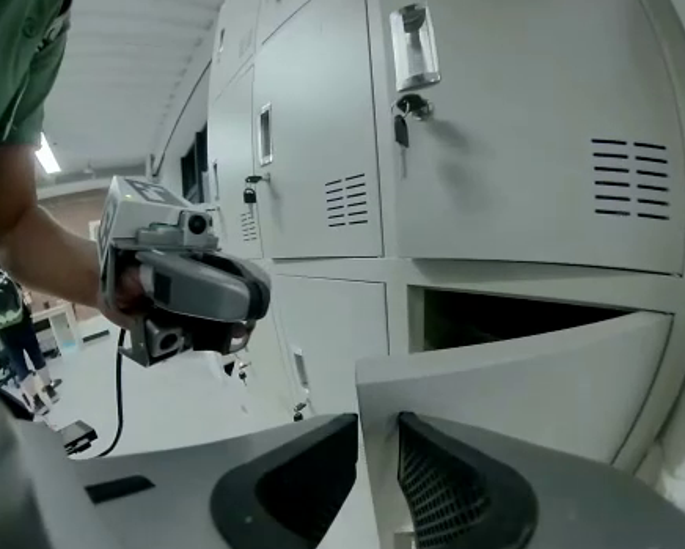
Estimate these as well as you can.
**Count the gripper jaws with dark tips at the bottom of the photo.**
There are two gripper jaws with dark tips at the bottom.

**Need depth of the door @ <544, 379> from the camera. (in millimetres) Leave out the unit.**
87

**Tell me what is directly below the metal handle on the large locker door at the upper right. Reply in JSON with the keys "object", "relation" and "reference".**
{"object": "lock with a key in it", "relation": "under", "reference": "metal handle on the upper-right locker door"}

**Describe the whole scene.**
A bank of pale grey metal lockers with handles, keys and vent slots fills much of the view, in a room with a light-coloured ceiling. The dark-tipped jaws of a gripper are at the bottom, by the edge of a locker door that is open. On the left, an arm with a green sleeve reaches toward a grey handheld device, and part of another person shows in the background.

